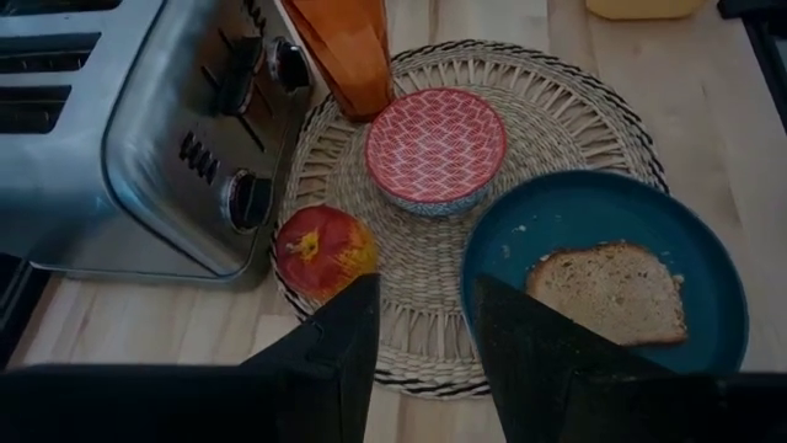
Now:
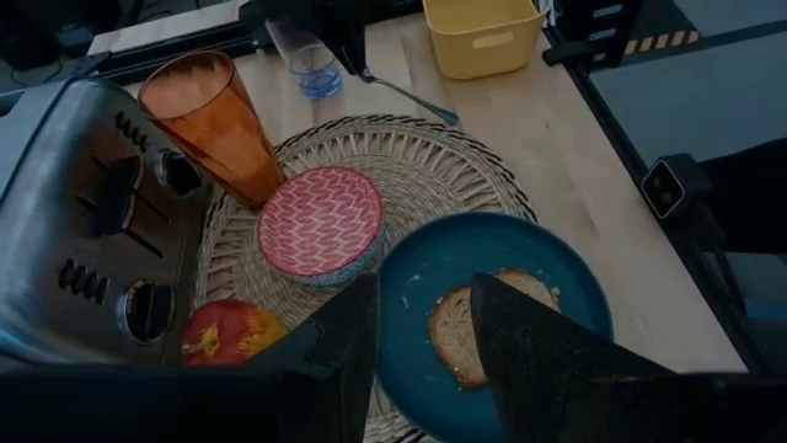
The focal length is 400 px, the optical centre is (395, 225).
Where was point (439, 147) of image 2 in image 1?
[569, 92]
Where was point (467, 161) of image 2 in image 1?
[599, 115]
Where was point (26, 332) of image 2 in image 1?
[147, 196]
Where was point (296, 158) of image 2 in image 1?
[406, 75]
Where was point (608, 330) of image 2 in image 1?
[741, 334]
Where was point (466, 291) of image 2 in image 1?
[576, 255]
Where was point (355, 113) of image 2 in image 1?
[479, 38]
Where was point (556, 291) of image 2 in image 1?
[679, 278]
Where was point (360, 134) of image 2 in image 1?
[481, 62]
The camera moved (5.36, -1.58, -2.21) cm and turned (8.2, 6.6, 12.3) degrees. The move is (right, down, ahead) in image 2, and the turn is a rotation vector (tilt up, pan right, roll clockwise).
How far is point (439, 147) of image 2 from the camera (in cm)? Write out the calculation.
In image 1: (569, 92)
Lens distortion: small
Corrected for the turn = (569, 92) rotated by (-8.2, -6.6, -12.3) degrees = (488, 130)
Shift in x = 488 - 439 = 49 px
Pixels from centre = 488 - 395 = 93 px
Depth = (focal length * move right - pixels from centre * move ahead) / shift = (400 * 5.36 - 93 * (-2.21)) / 49 = (2144 - (-205.53)) / 49 = 2349.53 / 49 = 47.9 cm
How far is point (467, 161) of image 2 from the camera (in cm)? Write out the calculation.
In image 1: (599, 115)
Lens distortion: small
Corrected for the turn = (599, 115) rotated by (-8.2, -6.6, -12.3) degrees = (519, 145)
Shift in x = 519 - 467 = 52 px
Pixels from centre = 519 - 395 = 124 px
Depth = (focal length * move right - pixels from centre * move ahead) / shift = (400 * 5.36 - 124 * (-2.21)) / 52 = (2144 - (-274.04)) / 52 = 2418.04 / 52 = 46.5 cm
